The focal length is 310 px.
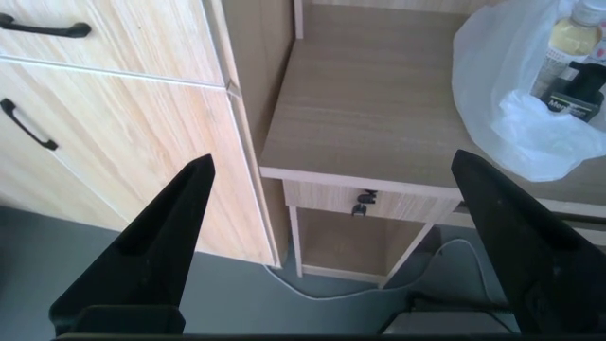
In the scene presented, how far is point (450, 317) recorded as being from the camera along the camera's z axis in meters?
1.003

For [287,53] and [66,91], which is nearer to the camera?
[66,91]

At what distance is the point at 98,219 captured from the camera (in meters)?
1.023

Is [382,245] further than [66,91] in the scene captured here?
Yes

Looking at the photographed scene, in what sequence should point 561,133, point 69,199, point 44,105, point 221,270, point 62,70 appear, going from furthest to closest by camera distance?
point 221,270 → point 69,199 → point 44,105 → point 62,70 → point 561,133

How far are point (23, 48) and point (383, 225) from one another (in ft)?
3.156

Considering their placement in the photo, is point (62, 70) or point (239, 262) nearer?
point (62, 70)

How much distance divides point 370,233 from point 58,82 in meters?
0.881

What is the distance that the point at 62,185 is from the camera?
2.710ft

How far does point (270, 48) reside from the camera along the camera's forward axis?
51.7 cm

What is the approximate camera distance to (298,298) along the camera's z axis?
1045mm

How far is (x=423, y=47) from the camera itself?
0.628 meters

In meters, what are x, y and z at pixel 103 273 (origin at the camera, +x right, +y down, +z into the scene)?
(-0.048, 0.023, 0.076)

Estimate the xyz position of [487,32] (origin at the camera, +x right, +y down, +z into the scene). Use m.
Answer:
(0.297, -0.231, 0.494)

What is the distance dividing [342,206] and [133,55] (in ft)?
1.259

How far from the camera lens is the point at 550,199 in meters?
0.434

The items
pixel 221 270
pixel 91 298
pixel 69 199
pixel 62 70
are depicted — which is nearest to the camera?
pixel 91 298

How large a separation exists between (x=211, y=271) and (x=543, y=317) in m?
1.121

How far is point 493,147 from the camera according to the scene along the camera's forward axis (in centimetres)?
43.4

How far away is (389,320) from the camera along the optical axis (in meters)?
1.004

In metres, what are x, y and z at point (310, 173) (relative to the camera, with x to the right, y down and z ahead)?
(0.014, -0.006, 0.462)

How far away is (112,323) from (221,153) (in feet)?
1.580

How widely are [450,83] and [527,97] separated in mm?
228
